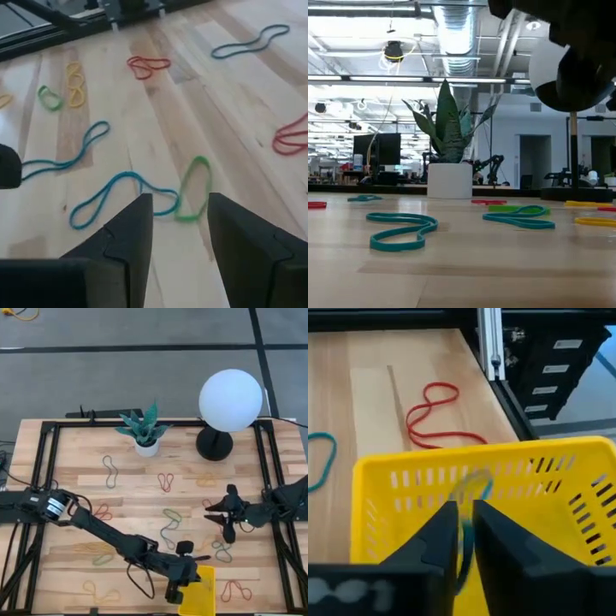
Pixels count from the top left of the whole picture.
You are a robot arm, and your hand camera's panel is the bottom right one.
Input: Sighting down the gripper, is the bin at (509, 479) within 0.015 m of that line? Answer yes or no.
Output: no
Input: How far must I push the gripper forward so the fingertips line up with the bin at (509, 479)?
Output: ~71 mm
